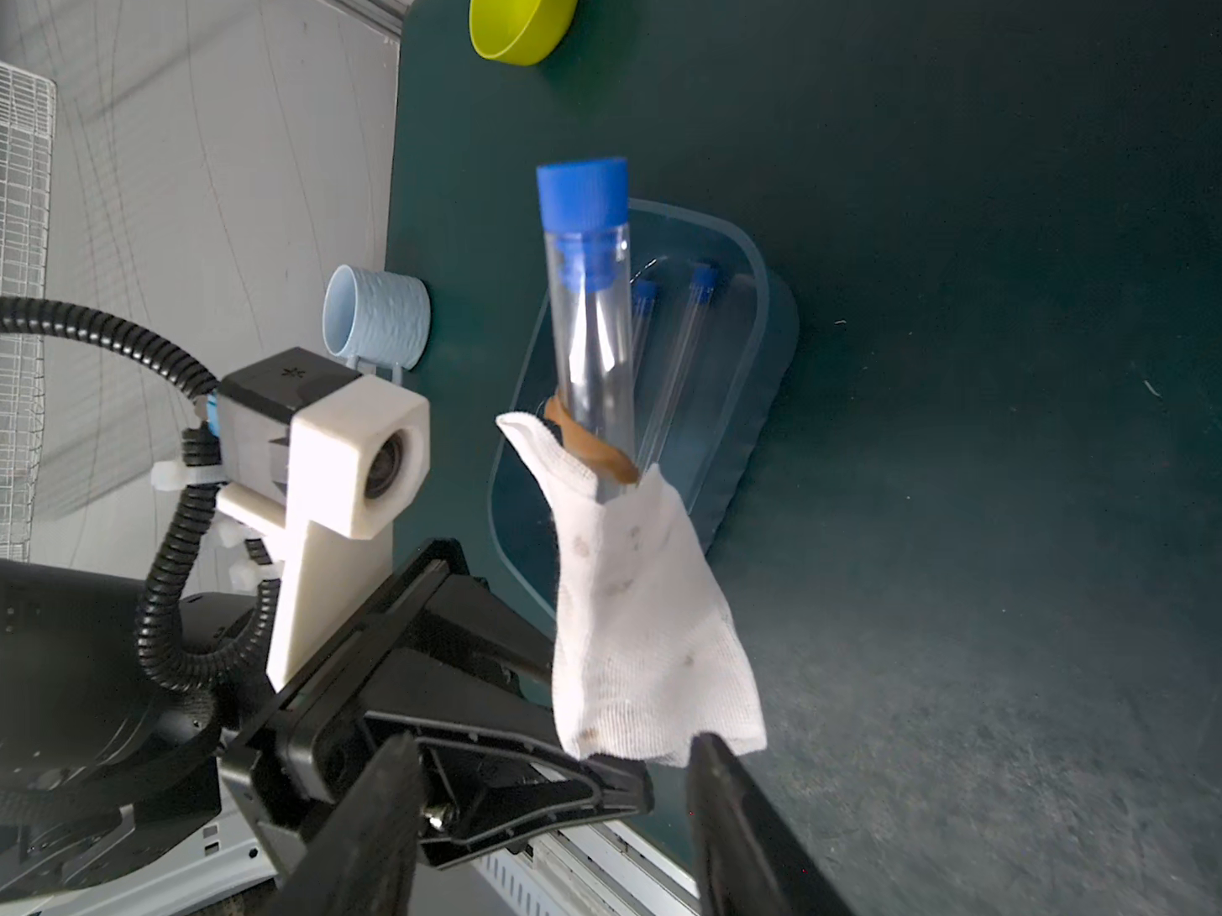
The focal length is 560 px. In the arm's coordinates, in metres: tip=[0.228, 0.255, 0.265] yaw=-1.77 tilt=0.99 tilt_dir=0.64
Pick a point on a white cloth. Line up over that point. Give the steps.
White cloth: at (638, 714)
Spot straight below the gripper: (741, 709)
Error right in the image: about -0.011 m
Error up in the image: about 0.001 m
Image right, in the arm's axes = (cos(yaw), sin(yaw)) = (cos(-1.77), sin(-1.77)) = (-0.198, -0.980)
Image up, in the arm's axes = (-sin(yaw), cos(yaw)) = (0.980, -0.198)
Move = error right * image right + error up * image up = -0.011 * (-0.198, -0.980) + 0.001 * (0.980, -0.198) = (0.003, 0.011) m
Target = tip + move = (0.228, 0.255) + (0.003, 0.011) = (0.231, 0.266) m
Length of the move = sqrt(0.003^2 + 0.011^2) = 0.011 m
Lined up before moving (within 0.02 m)? 0.011 < 0.02, so yes
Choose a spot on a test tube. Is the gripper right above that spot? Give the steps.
Test tube: at (583, 190)
Spot straight below the gripper: (741, 709)
Error right in the image: about 0.009 m, after correcting for the viewing angle (in raw pixels, the point is left of the landing spot)
Error up in the image: about 0.093 m
Image right, in the arm's axes = (cos(yaw), sin(yaw)) = (cos(-1.77), sin(-1.77)) = (-0.198, -0.980)
Image up, in the arm's axes = (-sin(yaw), cos(yaw)) = (0.980, -0.198)
Move = error right * image right + error up * image up = 0.009 * (-0.198, -0.980) + 0.093 * (0.980, -0.198) = (0.089, -0.027) m
Target = tip + move = (0.228, 0.255) + (0.089, -0.027) = (0.317, 0.228) m
Length of the move = sqrt(0.089^2 + (-0.027)^2) = 0.093 m
Lined up (within 0.02 m)? 0.093 >= 0.02, so no
